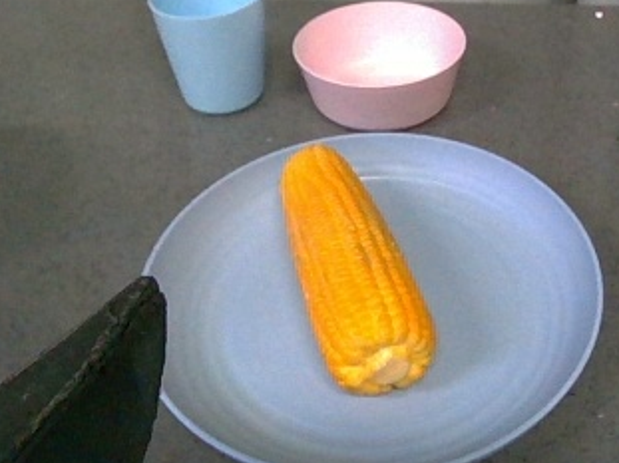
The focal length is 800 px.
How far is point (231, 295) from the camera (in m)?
0.407
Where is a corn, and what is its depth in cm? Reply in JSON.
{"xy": [357, 263], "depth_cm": 36.5}
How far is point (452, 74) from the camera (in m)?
0.538
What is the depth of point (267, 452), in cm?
32.7
